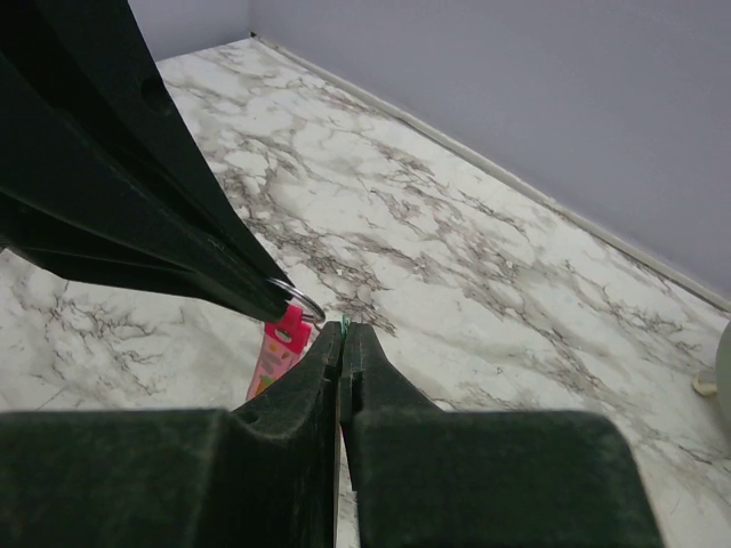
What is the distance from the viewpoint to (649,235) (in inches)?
23.59

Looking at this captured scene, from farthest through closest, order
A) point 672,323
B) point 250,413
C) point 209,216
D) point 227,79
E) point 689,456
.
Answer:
point 227,79, point 672,323, point 689,456, point 209,216, point 250,413

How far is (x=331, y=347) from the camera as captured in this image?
0.117 meters

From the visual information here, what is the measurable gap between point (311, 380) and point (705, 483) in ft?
1.499

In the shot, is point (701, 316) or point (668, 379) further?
point (701, 316)

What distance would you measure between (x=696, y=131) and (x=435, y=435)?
2.061 ft

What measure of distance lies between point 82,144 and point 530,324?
0.449m

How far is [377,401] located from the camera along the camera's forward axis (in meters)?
0.082

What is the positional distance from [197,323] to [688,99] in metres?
0.572

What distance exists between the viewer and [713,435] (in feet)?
1.397

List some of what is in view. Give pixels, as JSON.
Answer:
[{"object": "ring", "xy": [299, 300]}]

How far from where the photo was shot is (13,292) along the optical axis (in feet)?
1.245

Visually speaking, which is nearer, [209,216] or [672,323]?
[209,216]

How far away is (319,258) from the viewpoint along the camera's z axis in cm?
47.5

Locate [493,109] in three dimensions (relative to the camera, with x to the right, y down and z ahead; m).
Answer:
(0.180, -0.238, 0.638)

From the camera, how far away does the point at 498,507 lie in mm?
30

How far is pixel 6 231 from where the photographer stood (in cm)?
11.8

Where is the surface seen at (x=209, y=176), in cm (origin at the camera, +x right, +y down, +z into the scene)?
(-4.5, -2.9, 12.8)
